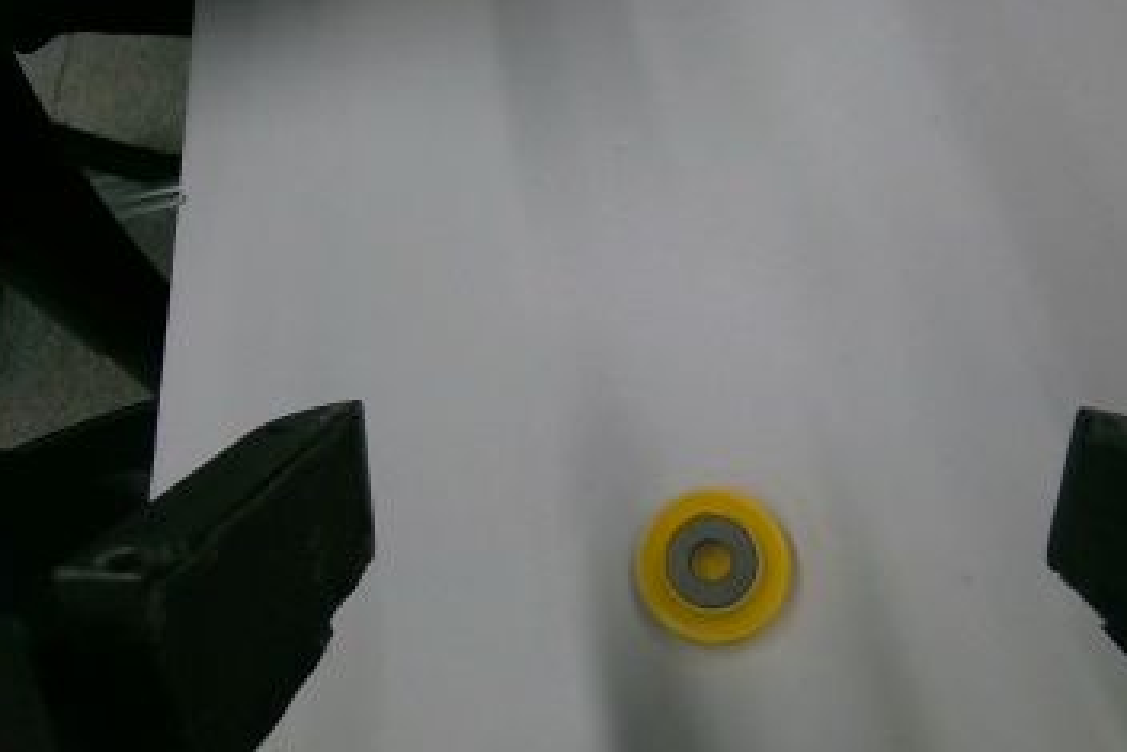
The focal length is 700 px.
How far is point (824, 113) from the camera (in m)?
0.188
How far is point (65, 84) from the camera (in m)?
1.246
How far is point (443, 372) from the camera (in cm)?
17.0
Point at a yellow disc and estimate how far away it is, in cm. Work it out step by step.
Location: (712, 625)
Edges: (671, 629), (755, 504)
Size in pixels = sqrt((755 - 671)**2 + (629 - 504)**2) = 151 px
Physical size ~ 2.9 cm
Depth = focal length * physical size / size in pixels = 700 * 2.9 / 151 = 13.4 cm
